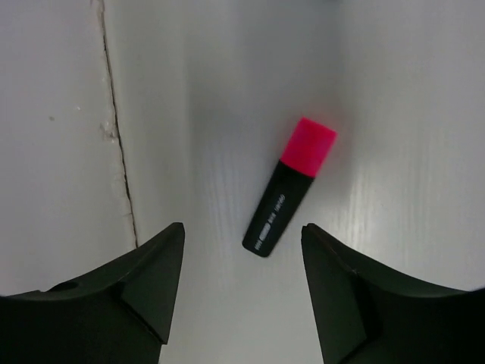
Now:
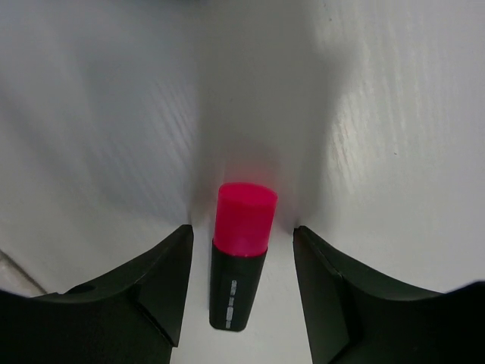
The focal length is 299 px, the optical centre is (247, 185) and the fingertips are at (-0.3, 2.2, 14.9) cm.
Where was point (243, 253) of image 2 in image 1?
[301, 170]
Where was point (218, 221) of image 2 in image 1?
[290, 142]
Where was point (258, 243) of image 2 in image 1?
[313, 166]
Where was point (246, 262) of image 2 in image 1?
[299, 181]
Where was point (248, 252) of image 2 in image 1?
[304, 170]
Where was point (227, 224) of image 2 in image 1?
[298, 144]
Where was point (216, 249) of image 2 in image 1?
[281, 164]
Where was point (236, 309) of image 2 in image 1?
[273, 228]
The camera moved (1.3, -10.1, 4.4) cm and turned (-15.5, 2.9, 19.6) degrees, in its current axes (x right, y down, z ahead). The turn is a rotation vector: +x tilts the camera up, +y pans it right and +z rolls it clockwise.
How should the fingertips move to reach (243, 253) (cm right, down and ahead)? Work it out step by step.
Same point in image 1: (301, 170)
Lens distortion: small
Corrected for the turn = (301, 170) rotated by (15.5, -2.9, -19.6) degrees = (266, 72)
Disparity in y = 72 - 253 = -181 px
Pixels from centre = 72 - 185 = -113 px
Depth = (focal length × move down - pixels from centre × move ahead) / disparity = (299 × (-10.1) - (-113) × 4.4) / (-181) = (-3019.9 - (-497.2)) / (-181) = -2522.7 / (-181) = 13.9 cm
Right of the camera = (x - centre x) × depth / focal length = (243 - 247) × 13.9 / 299 = -0.2 cm
Down from the camera = (y - centre y) × depth / focal length = (253 - 185) × 13.9 / 299 = 3.2 cm
Offset = (right, down, depth) - fingertips = (-0.2, 3.2, 13.9) - (-0.3, 2.2, 14.9) = (0.1, 1.0, -1.0) cm
If I closed now, would that point be between the fingertips? yes
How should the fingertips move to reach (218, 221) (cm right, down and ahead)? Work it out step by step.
Same point in image 1: (290, 142)
Lens distortion: small
Corrected for the turn = (290, 142) rotated by (15.5, -2.9, -19.6) degrees = (245, 45)
Disparity in y = 45 - 221 = -176 px
Pixels from centre = 45 - 185 = -140 px
Depth = (focal length × move down - pixels from centre × move ahead) / disparity = (299 × (-10.1) - (-140) × 4.4) / (-176) = (-3019.9 - (-616)) / (-176) = -2403.9 / (-176) = 13.7 cm
Right of the camera = (x - centre x) × depth / focal length = (218 - 247) × 13.7 / 299 = -1.3 cm
Down from the camera = (y - centre y) × depth / focal length = (221 - 185) × 13.7 / 299 = 1.6 cm
Offset = (right, down, depth) - fingertips = (-1.3, 1.6, 13.7) - (-0.3, 2.2, 14.9) = (-1.0, -0.6, -1.2) cm
If I closed now, would that point be between the fingertips? maybe
